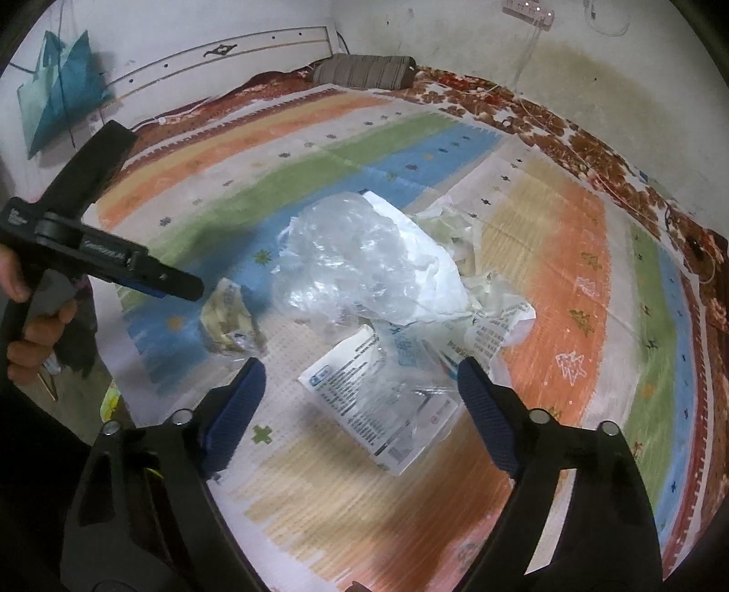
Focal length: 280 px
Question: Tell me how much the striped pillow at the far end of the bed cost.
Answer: I can't tell what the pillow cost from a photo.

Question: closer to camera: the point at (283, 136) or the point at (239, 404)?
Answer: point at (239, 404)

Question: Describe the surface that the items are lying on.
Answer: The items are lying on a bed covered with a colourful striped sheet that has small star shapes on it.

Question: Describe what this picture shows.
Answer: Crumpled clear plastic, white paper or tissue and a printed sheet lie on a striped bed sheet, with black gripper fingers in the foreground and a hand holding a black device at the left.

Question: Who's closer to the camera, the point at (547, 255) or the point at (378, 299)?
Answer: point at (378, 299)

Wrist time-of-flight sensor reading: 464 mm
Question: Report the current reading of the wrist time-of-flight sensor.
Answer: The wrist time-of-flight sensor reads 464 mm.

